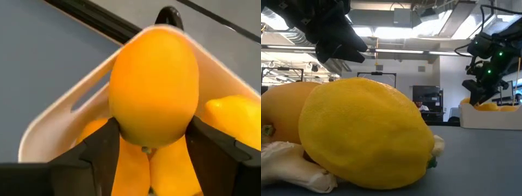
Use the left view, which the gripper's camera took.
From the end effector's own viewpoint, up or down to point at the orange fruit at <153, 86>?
Up
